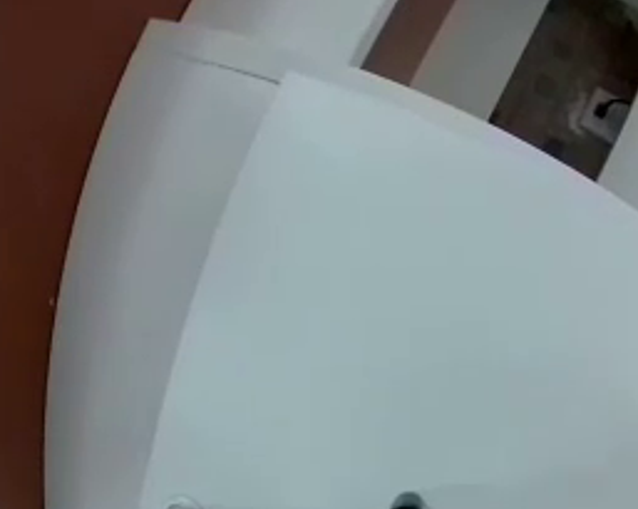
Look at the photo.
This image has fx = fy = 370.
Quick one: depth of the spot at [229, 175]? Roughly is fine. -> Approximately 0.12 meters.
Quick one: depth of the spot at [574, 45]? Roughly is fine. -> Approximately 0.61 meters.
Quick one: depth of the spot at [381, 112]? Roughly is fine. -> Approximately 0.11 meters.
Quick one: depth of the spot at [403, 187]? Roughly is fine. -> Approximately 0.11 meters.
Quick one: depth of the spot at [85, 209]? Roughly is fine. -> Approximately 0.16 meters.
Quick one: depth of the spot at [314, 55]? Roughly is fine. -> Approximately 0.12 meters.
